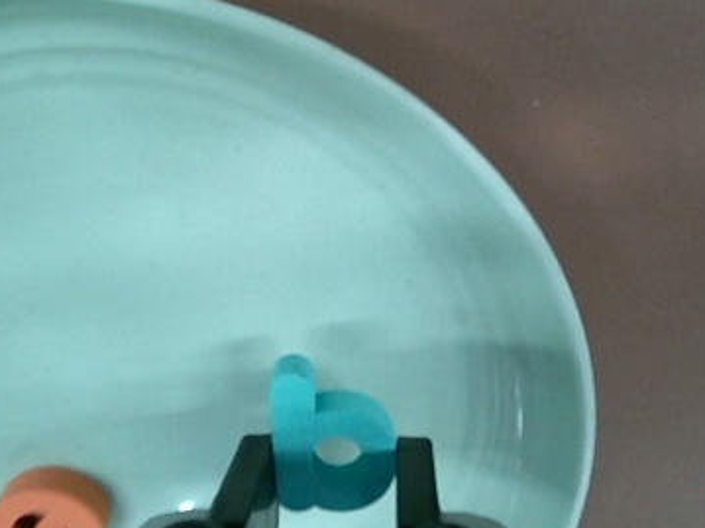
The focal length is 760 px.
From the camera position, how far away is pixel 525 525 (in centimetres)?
17.5

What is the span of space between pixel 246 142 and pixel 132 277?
3.9cm

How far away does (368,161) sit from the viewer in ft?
0.487

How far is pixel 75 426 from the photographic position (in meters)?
0.176

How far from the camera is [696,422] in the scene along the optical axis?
7.53 inches

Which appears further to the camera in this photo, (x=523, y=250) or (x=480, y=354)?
(x=480, y=354)

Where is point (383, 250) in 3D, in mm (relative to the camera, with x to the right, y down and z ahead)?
(7, -3, 160)

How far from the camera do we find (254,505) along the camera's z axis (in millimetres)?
139

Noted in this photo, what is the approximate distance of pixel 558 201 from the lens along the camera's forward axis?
0.539 ft

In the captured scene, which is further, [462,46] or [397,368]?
[397,368]

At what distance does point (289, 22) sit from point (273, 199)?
0.035m

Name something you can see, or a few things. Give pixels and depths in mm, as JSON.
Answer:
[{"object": "green plate", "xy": [50, 185], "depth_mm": 152}]

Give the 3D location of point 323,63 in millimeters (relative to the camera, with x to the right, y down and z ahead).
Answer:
(-5, -34, 128)

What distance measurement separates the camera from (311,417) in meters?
0.145

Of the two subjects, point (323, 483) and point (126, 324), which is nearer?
point (323, 483)

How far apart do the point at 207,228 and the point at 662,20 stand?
0.103 meters

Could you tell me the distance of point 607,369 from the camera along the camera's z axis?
0.601 ft
